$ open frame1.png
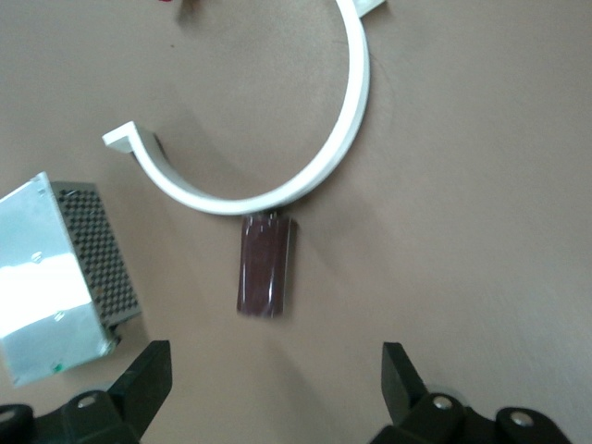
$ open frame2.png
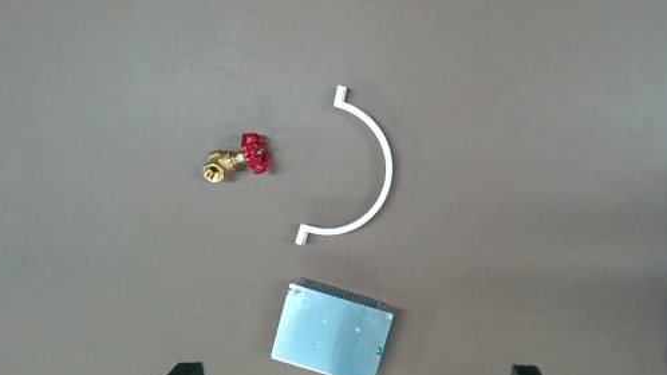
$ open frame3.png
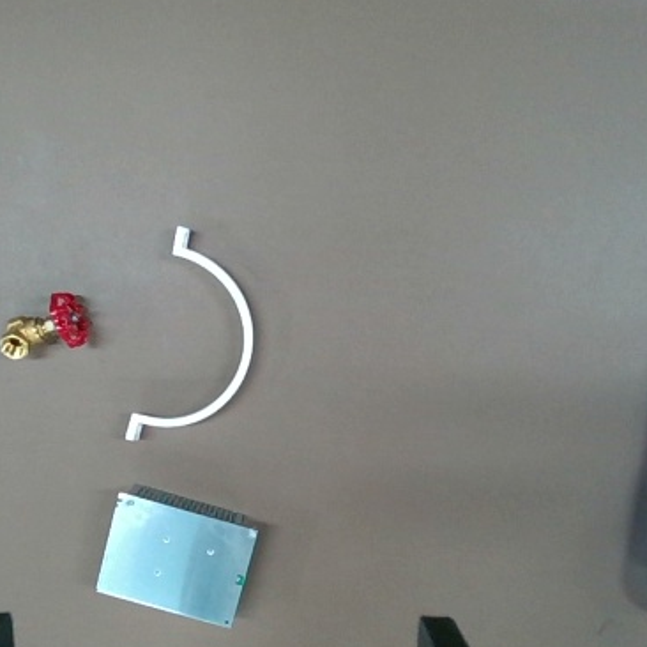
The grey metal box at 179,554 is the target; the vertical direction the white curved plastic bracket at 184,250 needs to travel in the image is down.
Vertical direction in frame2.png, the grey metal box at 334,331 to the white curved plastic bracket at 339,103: up.
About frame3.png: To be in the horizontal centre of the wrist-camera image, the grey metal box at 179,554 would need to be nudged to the right.
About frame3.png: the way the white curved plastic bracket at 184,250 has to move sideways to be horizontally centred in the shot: right.
